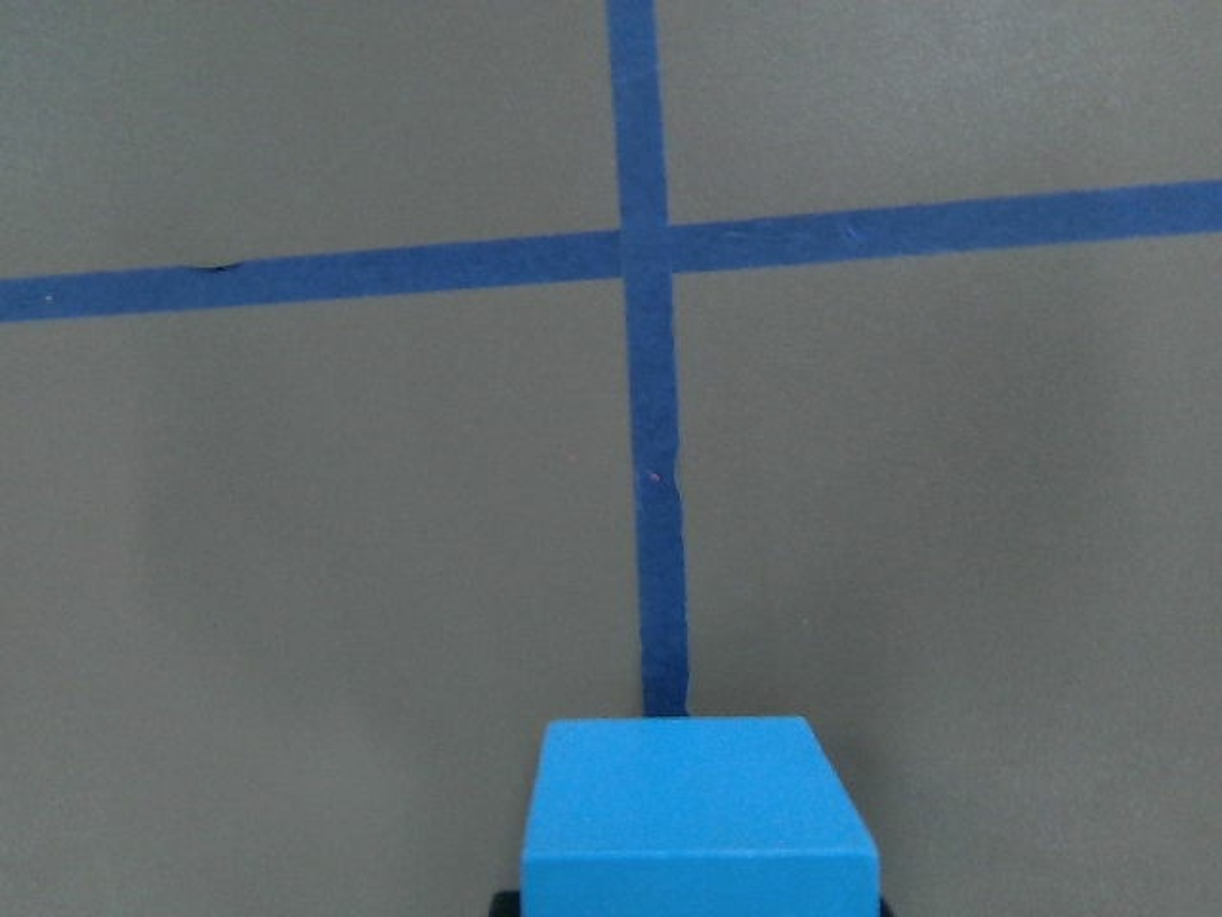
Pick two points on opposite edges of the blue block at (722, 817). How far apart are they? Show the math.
Real span ≈ 4.8 cm
Edge pixels: (529, 817), (860, 817)
Span in pixels = 860 - 529 = 331 px
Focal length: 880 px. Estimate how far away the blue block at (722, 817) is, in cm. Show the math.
Depth = focal length * real span / span in pixels = 880 * 4.8 / 331 = 12.8 cm
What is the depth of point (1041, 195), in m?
0.17
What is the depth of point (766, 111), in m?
0.18
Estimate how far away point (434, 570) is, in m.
0.19
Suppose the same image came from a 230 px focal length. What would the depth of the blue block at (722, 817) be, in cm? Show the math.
Depth = focal length * real span / span in pixels = 230 * 4.8 / 331 = 3.3 cm
